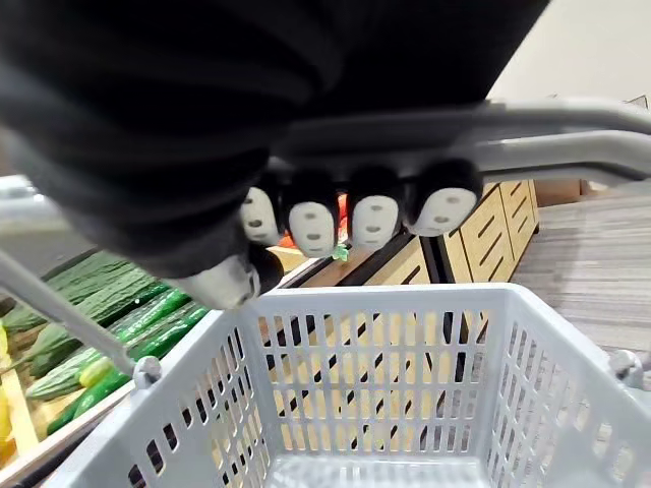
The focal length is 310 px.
The camera sees the spot at (492, 167) at a depth of 0.071 meters.
The handle at (571, 141) and the spot at (243, 311) differ in depth, and the closer of them is the handle at (571, 141).
Ranking the spot at (97, 340) and the spot at (281, 473) by depth, the farther comes out as the spot at (281, 473).
